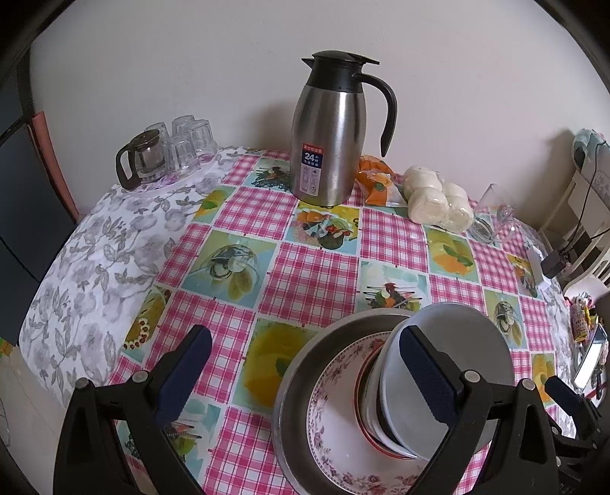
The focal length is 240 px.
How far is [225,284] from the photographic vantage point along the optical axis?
12.36 inches

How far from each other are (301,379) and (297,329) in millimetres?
93

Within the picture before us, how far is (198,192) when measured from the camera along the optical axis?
0.435 m

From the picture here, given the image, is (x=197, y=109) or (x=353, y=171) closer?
(x=353, y=171)

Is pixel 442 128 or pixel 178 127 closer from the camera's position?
pixel 442 128

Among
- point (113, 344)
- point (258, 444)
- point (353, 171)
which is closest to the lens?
point (258, 444)

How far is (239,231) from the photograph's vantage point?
37.3 centimetres

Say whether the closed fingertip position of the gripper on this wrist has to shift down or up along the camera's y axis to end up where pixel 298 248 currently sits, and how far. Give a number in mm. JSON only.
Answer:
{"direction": "up", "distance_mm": 56}

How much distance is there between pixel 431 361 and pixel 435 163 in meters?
0.587

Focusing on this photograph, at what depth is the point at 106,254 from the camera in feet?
1.064

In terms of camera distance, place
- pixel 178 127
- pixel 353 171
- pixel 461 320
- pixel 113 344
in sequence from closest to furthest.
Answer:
1. pixel 461 320
2. pixel 113 344
3. pixel 353 171
4. pixel 178 127

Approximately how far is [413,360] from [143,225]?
1.542ft

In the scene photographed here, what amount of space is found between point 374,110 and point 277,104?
228 mm

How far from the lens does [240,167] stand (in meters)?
0.488

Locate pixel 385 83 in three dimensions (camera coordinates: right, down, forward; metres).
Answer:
(0.119, -0.263, 0.255)

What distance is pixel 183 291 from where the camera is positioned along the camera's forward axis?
30.0 cm

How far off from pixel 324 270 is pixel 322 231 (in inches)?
2.97

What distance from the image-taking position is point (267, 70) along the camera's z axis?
0.401 metres

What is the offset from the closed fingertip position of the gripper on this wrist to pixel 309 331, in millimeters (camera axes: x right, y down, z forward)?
(6, 52, 154)

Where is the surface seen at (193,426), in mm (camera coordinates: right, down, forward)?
(-126, 187, 196)

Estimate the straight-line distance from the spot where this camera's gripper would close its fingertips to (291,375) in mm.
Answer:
94

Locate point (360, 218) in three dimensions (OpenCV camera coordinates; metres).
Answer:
(0.103, -0.080, 0.415)

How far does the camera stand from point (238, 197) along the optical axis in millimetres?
421

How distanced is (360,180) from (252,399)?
425 mm

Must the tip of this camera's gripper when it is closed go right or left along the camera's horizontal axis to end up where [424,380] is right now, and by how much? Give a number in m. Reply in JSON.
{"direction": "right", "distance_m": 0.052}

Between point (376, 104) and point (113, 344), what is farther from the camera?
point (376, 104)

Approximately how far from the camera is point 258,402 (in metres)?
0.226
